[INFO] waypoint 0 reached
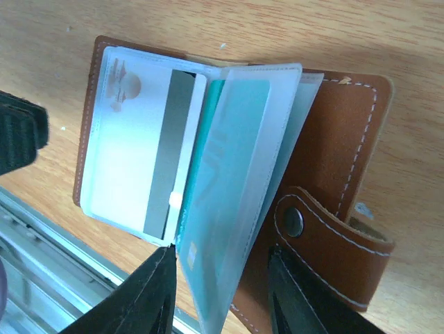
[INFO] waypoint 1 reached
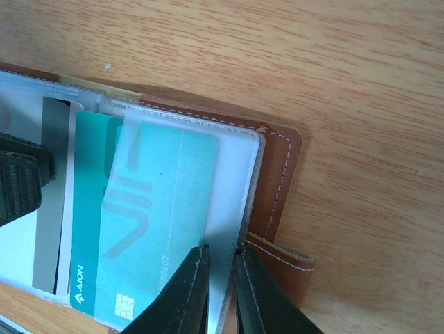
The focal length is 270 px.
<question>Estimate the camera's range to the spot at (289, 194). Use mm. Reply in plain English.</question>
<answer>From where the picture was taken, the spot at (289, 194) is about 95 mm away.</answer>
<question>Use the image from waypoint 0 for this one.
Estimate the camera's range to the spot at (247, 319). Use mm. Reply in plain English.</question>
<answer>From where the picture was taken, the spot at (247, 319) is about 102 mm away.</answer>
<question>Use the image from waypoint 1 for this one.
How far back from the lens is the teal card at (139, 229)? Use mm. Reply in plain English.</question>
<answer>The teal card at (139, 229) appears at a camera distance of 99 mm.</answer>
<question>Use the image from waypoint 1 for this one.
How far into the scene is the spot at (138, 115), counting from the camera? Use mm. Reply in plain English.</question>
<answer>The camera's distance to the spot at (138, 115) comes out to 91 mm.</answer>
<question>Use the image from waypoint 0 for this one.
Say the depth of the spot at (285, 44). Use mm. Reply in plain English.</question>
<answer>From the lens, the spot at (285, 44) is about 120 mm away.</answer>
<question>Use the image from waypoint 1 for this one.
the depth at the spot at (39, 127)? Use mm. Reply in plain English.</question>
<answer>The camera's distance to the spot at (39, 127) comes out to 108 mm.</answer>
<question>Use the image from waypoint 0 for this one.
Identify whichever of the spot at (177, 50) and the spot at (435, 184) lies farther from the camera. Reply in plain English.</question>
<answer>Of the spot at (177, 50) and the spot at (435, 184), the more distant from the viewpoint is the spot at (177, 50).</answer>
